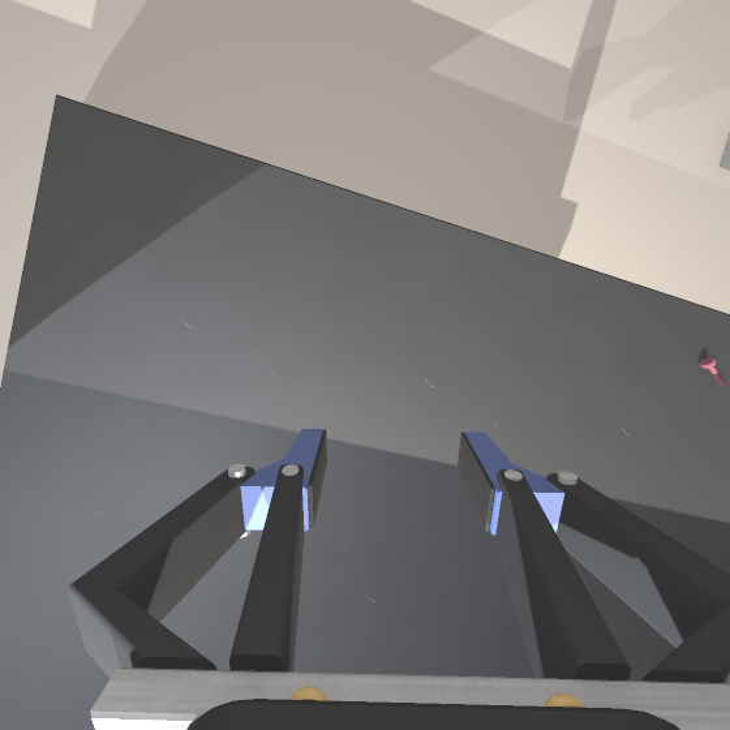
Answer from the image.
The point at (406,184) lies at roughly 1039 millimeters from the camera.
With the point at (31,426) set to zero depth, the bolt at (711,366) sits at 70 millimeters.
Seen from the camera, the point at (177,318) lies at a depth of 293 millimeters.
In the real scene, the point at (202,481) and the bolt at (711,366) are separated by 522 millimeters, point to point.
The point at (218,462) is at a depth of 309 millimeters.
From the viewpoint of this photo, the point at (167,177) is 281 millimeters away.
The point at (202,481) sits 309 millimeters from the camera.
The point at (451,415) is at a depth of 334 millimeters.
